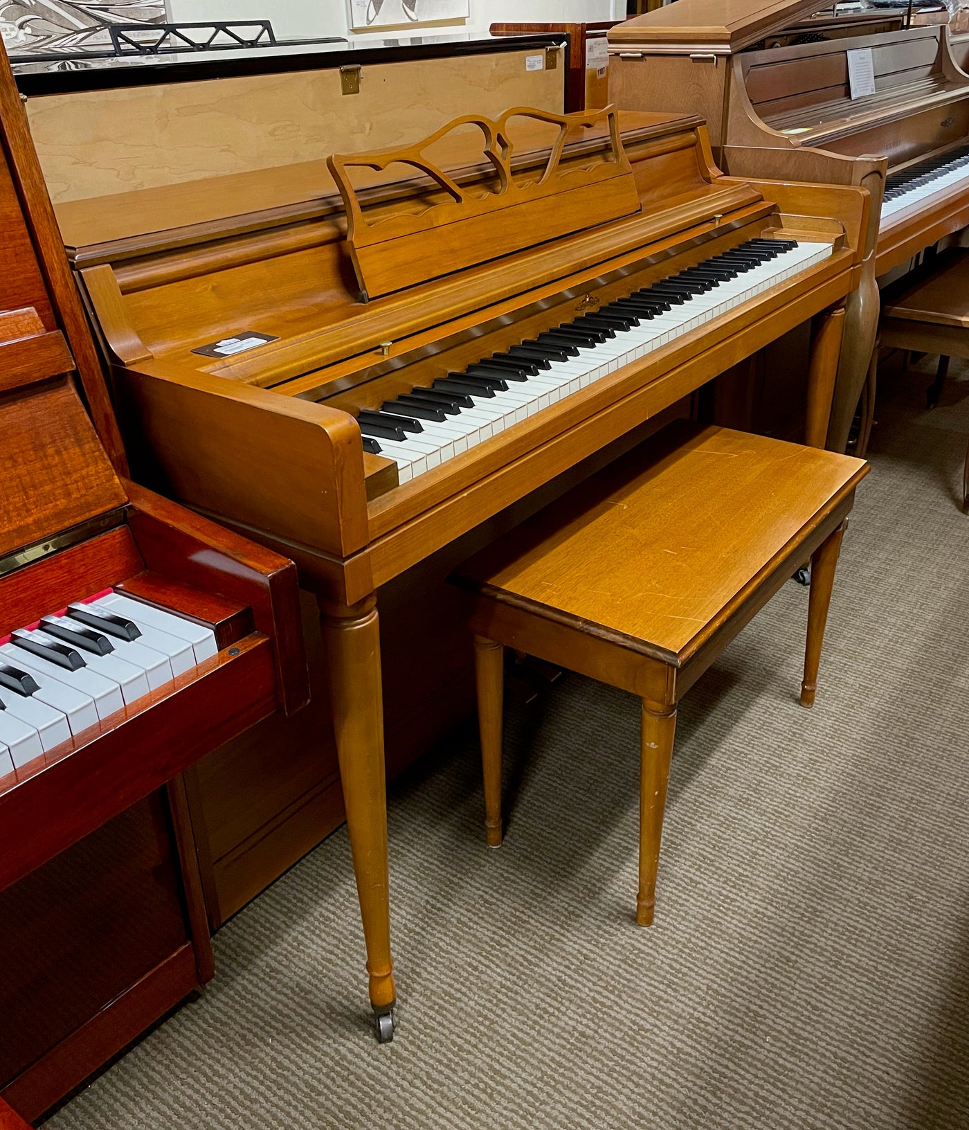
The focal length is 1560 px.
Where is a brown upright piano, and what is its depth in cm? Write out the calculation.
Location: (437, 354)
Edge pixels: (193, 503), (857, 191)
Apparent span = √((857 − 193)² + (503 − 191)²) = 734 px
Actual span ≈ 109.3 cm
Depth = focal length × actual span / apparent span = 1560 × 109.3 / 734 = 232.3 cm
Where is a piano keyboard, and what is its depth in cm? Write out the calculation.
Location: (570, 355)
Edge pixels: (367, 450), (824, 243)
Apparent span = √((824 − 367)² + (450 − 243)²) = 502 px
Actual span ≈ 77.0 cm
Depth = focal length × actual span / apparent span = 1560 × 77.0 / 502 = 239.3 cm
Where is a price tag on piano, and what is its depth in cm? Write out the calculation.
Location: (235, 343)
Edge pixels: (192, 352), (277, 337)
Apparent span = √((277 − 192)² + (352 − 337)²) = 86 px
Actual span ≈ 12.0 cm
Depth = focal length × actual span / apparent span = 1560 × 12.0 / 86 = 217.7 cm
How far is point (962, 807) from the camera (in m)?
2.71
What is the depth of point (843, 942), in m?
2.44
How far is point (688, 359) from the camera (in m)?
2.56
